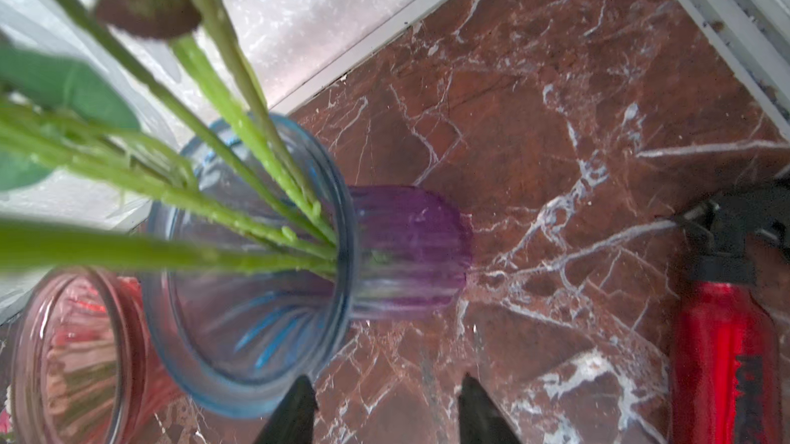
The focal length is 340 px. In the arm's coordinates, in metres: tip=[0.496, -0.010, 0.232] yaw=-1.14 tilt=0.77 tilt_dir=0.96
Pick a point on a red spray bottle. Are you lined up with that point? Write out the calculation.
Red spray bottle: pixel (725, 384)
Going straight down, the gripper lands at: (489, 303)
Gap right in the image ≈ 0.134 m
Gap up in the image ≈ -0.032 m
Image right, in the arm's axes = (cos(yaw), sin(yaw)) = (cos(-1.14), sin(-1.14)) = (0.418, -0.909)
Image up, in the arm's axes = (-sin(yaw), cos(yaw)) = (0.909, 0.418)
Move = gap right × image right + gap up × image up = 0.134 × (0.418, -0.909) + (-0.032) × (0.909, 0.418) = (0.027, -0.135) m
Goal = tip + move = (0.496, -0.010) + (0.027, -0.135) = (0.523, -0.145) m
Length of the move = √(0.027² + (-0.135)²) = 0.138 m
Lined up (within 0.02 m)? 0.138 ≥ 0.02, so no
